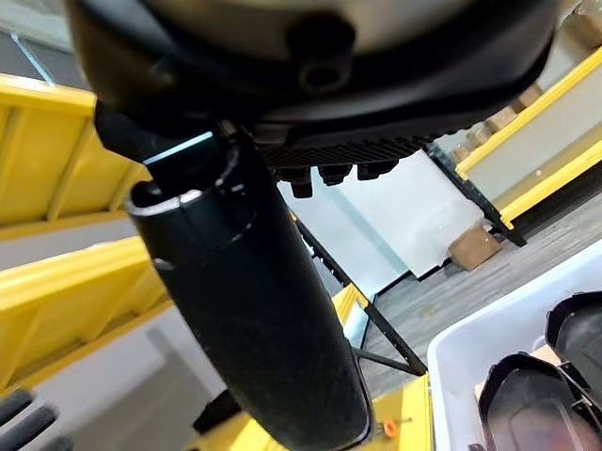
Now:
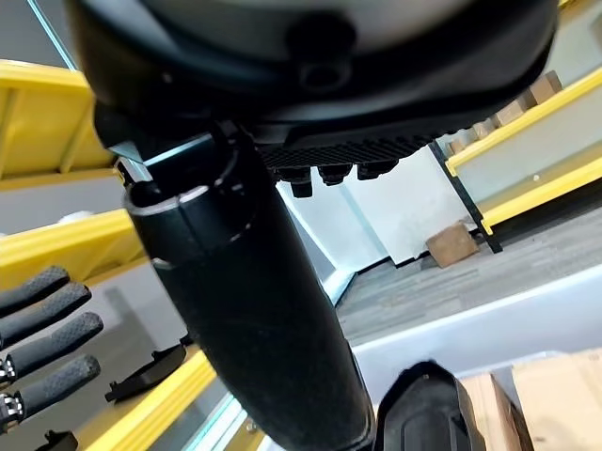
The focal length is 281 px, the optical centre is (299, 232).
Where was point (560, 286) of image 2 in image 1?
out of view
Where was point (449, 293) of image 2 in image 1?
[487, 290]
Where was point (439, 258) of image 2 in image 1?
[465, 262]
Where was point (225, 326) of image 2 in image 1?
on the gripper
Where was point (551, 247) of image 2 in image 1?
[576, 229]
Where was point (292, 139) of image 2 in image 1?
on the gripper
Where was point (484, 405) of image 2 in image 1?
out of view
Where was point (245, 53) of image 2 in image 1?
on the gripper
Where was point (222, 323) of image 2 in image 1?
on the gripper
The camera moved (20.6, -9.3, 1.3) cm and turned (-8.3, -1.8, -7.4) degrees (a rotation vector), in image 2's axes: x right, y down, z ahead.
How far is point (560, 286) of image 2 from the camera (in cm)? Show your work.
In image 1: out of view, so can't triangulate
Depth by eye ≈ 33.5 cm
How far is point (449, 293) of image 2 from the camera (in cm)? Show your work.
In image 1: (487, 290)
Lens distortion: small
Corrected for the turn = (487, 290) rotated by (8.3, 1.8, 7.4) degrees = (489, 273)
Parallax in x = 489 - 449 = 40 px
Pixels from centre = 489 - 299 = 190 px
Depth = (focal length × move right - pixels from centre × move ahead) / parallax = (281 × 20.6 - 190 × 1.3) / 40 = (5788.6 - 247) / 40 = 5541.6 / 40 = 138.5 cm
